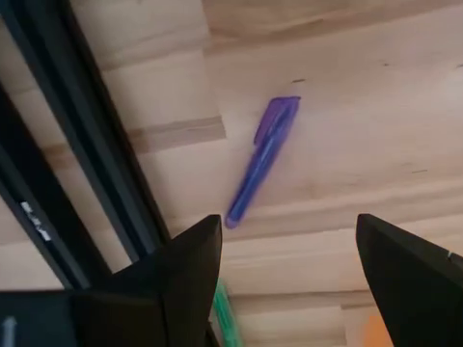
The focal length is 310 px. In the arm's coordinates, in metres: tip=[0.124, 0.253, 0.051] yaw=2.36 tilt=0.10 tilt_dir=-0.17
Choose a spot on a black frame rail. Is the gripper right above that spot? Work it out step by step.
Black frame rail: at (78, 145)
Where the gripper would land: (293, 161)
Offset right in the image ~ -0.107 m
Offset up in the image ~ 0.015 m
Image right, in the arm's axes = (cos(yaw), sin(yaw)) = (cos(2.36), sin(2.36)) = (-0.710, 0.704)
Image up, in the arm's axes = (-sin(yaw), cos(yaw)) = (-0.704, -0.710)
Move = offset right * image right + offset up * image up = -0.107 * (-0.710, 0.704) + 0.015 * (-0.704, -0.710) = (0.065, -0.086) m
Goal = tip + move = (0.124, 0.253) + (0.065, -0.086) = (0.189, 0.167) m
Length of the move = sqrt(0.065**2 + (-0.086)**2) = 0.108 m
Lined up (within 0.02 m)? 0.108 >= 0.02, so no
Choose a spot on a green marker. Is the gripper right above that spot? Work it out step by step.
Green marker: at (226, 313)
Where the gripper would land: (293, 161)
Offset right in the image ~ -0.045 m
Offset up in the image ~ -0.117 m
Image right, in the arm's axes = (cos(yaw), sin(yaw)) = (cos(2.36), sin(2.36)) = (-0.710, 0.704)
Image up, in the arm's axes = (-sin(yaw), cos(yaw)) = (-0.704, -0.710)
Move = offset right * image right + offset up * image up = -0.045 * (-0.710, 0.704) + (-0.117) * (-0.704, -0.710) = (0.114, 0.051) m
Goal = tip + move = (0.124, 0.253) + (0.114, 0.051) = (0.238, 0.304) m
Length of the move = sqrt(0.114**2 + 0.051**2) = 0.125 m
Lined up (within 0.02 m)? 0.125 >= 0.02, so no
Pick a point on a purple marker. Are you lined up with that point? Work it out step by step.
Purple marker: at (264, 158)
Where the gripper would land: (293, 161)
Offset right in the image ~ -0.016 m
Offset up in the image ~ 0.003 m
Image right, in the arm's axes = (cos(yaw), sin(yaw)) = (cos(2.36), sin(2.36)) = (-0.710, 0.704)
Image up, in the arm's axes = (-sin(yaw), cos(yaw)) = (-0.704, -0.710)
Move = offset right * image right + offset up * image up = -0.016 * (-0.710, 0.704) + 0.003 * (-0.704, -0.710) = (0.009, -0.013) m
Goal = tip + move = (0.124, 0.253) + (0.009, -0.013) = (0.133, 0.240) m
Length of the move = sqrt(0.009**2 + (-0.013)**2) = 0.016 m
Lined up (within 0.02 m)? 0.016 < 0.02, so yes
